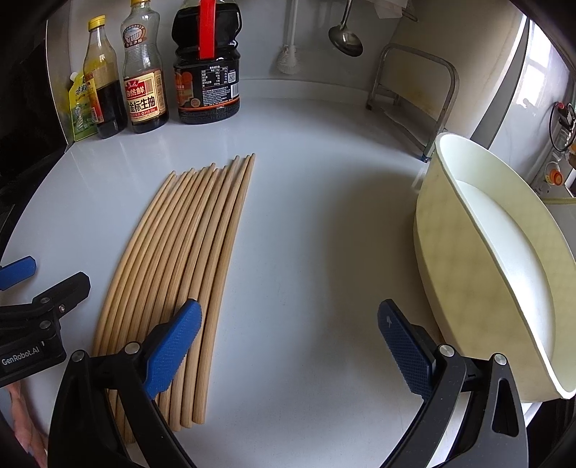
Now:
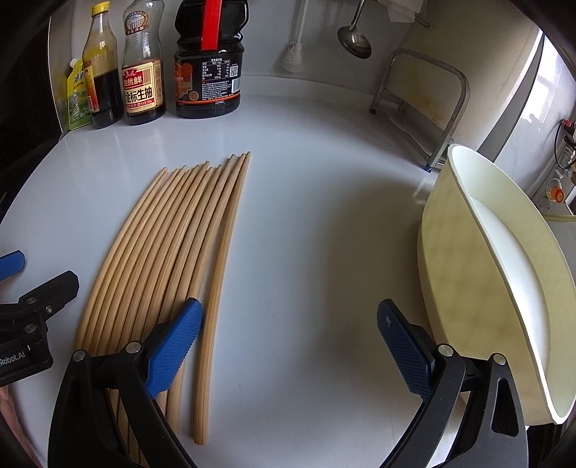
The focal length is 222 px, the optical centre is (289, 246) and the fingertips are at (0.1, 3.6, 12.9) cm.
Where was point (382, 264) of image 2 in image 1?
[382, 253]
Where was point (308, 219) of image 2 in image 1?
[311, 213]
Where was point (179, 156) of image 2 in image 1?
[185, 160]
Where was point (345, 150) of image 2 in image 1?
[345, 147]
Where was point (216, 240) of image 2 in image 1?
[223, 238]
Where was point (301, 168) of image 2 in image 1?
[303, 165]
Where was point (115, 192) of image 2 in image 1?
[127, 197]
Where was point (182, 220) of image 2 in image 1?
[192, 220]
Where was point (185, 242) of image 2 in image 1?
[195, 241]
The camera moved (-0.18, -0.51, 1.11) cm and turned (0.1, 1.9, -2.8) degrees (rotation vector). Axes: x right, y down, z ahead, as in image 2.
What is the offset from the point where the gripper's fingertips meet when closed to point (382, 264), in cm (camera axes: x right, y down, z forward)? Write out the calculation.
Match in image 1: (382, 253)
Lens distortion: small
Corrected for the turn = (382, 253) rotated by (-0.1, -1.9, 2.8) degrees = (373, 258)
Parallax in x = 373 - 382 = -9 px, too small to triangulate
Depth ~ 15.5 cm
Right of the camera ~ 7.0 cm
Down from the camera ~ 1.4 cm
From the fingertips = (right, down, depth) - fingertips = (7.0, 1.4, 15.5) - (0.1, 3.6, 12.9) = (6.9, -2.2, 2.6) cm
Between the fingers? no
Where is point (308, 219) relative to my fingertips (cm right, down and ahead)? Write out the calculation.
Match in image 1: (311, 213)
Lens distortion: small
Corrected for the turn = (311, 213) rotated by (-0.1, -1.9, 2.8) degrees = (305, 214)
Parallax in y = 214 - 219 = -5 px, too small to triangulate
Depth ~ 16.9 cm
Right of the camera = (x - centre x) * depth / focal length = (308 - 289) * 16.9 / 222 = 1.4 cm
Down from the camera = (y - centre y) * depth / focal length = (219 - 246) * 16.9 / 222 = -2.1 cm
From the fingertips = (right, down, depth) - fingertips = (1.4, -2.1, 16.9) - (0.1, 3.6, 12.9) = (1.3, -5.7, 4.0) cm
Between the fingers? no
